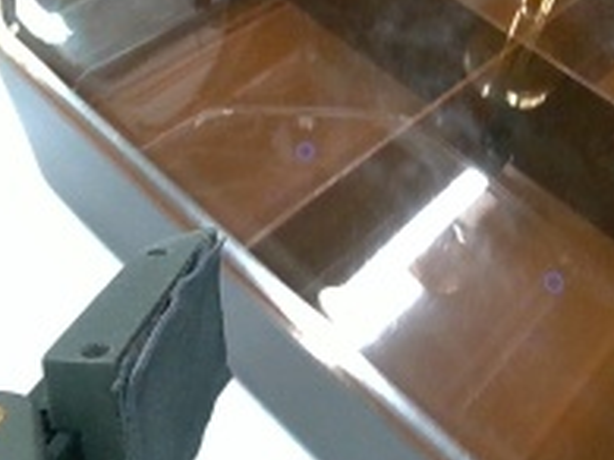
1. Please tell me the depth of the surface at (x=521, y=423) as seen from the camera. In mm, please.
Depth: 193 mm.
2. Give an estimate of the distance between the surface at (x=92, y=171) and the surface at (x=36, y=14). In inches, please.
2.9 in
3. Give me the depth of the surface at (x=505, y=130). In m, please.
Estimated at 0.237 m.
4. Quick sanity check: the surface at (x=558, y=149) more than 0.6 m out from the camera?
No
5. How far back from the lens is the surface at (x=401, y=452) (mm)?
Close to 136 mm.
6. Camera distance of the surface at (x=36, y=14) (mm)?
225 mm or so.
